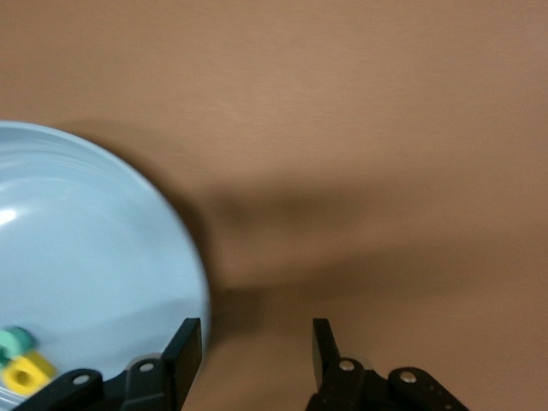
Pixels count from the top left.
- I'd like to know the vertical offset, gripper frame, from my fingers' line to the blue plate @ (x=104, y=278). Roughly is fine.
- Moving 2cm up aligns it.
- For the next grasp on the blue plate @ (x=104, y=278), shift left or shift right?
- It's left for the blue plate @ (x=104, y=278).
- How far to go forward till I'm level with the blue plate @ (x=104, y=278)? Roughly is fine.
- 3cm in the pointing direction.
